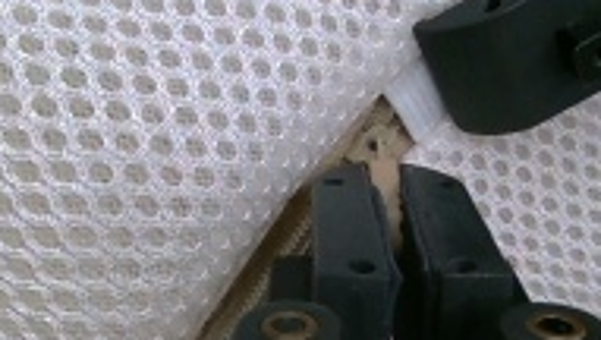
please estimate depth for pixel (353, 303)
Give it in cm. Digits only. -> 7.6
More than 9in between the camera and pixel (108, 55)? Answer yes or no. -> No.
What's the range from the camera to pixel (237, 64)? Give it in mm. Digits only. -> 119
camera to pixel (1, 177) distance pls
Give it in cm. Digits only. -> 11.5
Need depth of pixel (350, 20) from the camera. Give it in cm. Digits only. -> 11.7
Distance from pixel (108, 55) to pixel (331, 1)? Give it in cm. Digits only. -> 3.9
